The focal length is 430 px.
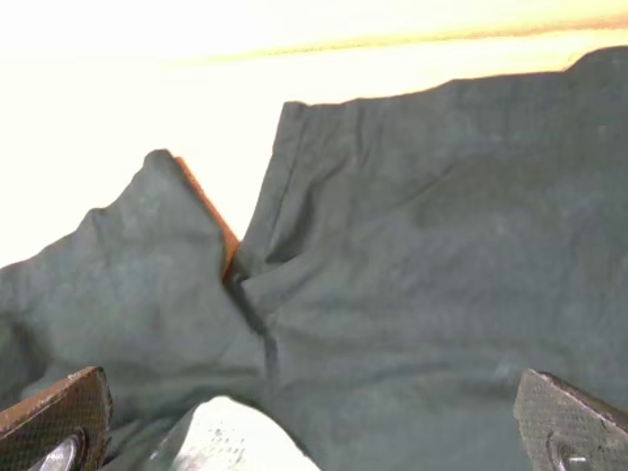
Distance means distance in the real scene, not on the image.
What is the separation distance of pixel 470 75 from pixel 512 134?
6.6 cm

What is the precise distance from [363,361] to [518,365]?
97 millimetres

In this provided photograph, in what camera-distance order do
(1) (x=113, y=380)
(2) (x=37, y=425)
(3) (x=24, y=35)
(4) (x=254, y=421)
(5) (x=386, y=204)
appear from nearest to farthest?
(2) (x=37, y=425) < (4) (x=254, y=421) < (5) (x=386, y=204) < (1) (x=113, y=380) < (3) (x=24, y=35)

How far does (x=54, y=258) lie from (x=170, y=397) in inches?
8.56

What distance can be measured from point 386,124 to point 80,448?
0.32 meters

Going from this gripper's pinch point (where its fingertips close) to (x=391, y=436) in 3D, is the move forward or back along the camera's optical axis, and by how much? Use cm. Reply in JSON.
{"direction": "forward", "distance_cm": 16.8}

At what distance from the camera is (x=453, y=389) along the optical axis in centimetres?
26.0

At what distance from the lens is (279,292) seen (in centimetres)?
32.9

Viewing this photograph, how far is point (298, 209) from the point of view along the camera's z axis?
350 mm

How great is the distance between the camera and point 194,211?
1.289ft

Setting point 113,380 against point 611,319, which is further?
point 113,380

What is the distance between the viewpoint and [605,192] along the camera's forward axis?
0.27m

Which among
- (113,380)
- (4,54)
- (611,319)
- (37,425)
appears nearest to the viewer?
(37,425)

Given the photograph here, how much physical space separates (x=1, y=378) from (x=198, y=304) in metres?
0.22

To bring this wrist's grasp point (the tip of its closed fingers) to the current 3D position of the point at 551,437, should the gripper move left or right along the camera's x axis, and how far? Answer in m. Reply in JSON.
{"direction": "right", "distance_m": 0.045}

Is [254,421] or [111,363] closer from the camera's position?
[254,421]

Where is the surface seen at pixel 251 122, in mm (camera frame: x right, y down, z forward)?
(-59, -108, 406)

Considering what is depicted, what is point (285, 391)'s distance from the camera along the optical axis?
0.30m

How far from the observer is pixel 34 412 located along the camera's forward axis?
7.1cm

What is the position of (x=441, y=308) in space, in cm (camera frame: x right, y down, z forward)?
(8.5, 4.8, 28.0)

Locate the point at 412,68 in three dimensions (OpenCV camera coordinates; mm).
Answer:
(85, -142, 359)

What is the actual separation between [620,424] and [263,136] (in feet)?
1.19

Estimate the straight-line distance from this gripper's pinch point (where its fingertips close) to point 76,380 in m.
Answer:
0.05

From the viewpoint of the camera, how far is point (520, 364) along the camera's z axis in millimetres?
251

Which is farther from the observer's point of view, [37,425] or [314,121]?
[314,121]

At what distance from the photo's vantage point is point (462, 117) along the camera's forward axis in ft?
1.07

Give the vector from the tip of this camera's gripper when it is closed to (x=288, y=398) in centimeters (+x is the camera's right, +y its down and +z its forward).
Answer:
(-1.9, 7.9, 20.2)
